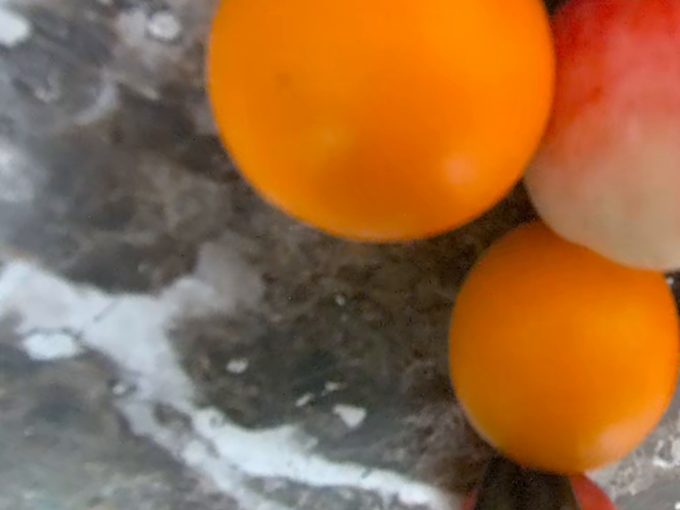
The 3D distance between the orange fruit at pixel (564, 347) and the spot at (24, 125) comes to 2.6 inches.
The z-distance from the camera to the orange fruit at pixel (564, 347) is 2.9 inches.
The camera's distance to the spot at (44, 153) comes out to 3.1 inches.
